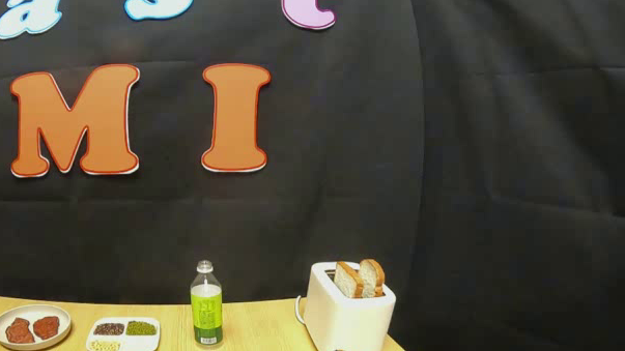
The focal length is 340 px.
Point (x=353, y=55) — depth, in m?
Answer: It's about 0.866 meters away.
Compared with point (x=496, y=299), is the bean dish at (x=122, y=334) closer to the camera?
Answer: yes
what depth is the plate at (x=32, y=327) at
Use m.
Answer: 0.457 meters.
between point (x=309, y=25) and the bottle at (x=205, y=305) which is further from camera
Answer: Point (x=309, y=25), I'd say.
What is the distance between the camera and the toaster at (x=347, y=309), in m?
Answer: I'd estimate 0.495 meters.
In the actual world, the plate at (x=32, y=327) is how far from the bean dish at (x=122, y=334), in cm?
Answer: Around 23.2 centimeters.
